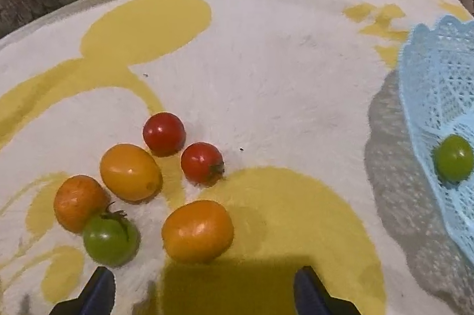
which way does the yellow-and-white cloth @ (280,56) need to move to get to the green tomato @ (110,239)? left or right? Left
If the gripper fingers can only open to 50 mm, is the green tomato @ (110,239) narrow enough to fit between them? Yep
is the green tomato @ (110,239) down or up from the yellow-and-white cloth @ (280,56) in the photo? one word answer Down
